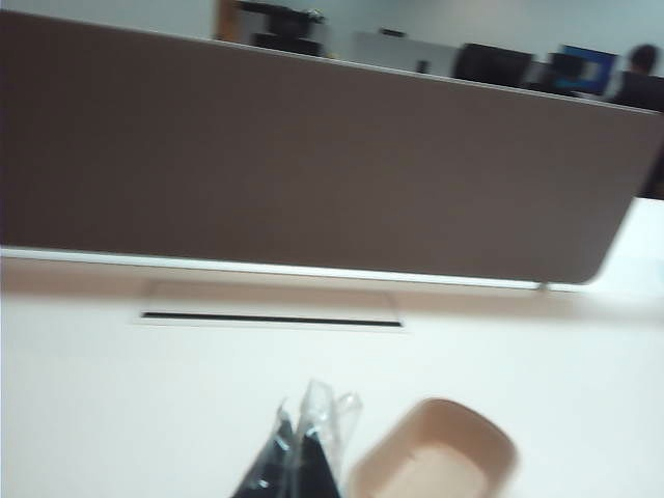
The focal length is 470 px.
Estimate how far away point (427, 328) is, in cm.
72.4
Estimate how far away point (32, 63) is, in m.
0.60
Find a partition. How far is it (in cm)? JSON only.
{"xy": [312, 167], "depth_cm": 71.1}
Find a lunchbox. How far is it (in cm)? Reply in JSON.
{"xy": [436, 457], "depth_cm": 50.1}
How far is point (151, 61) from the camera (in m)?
0.61
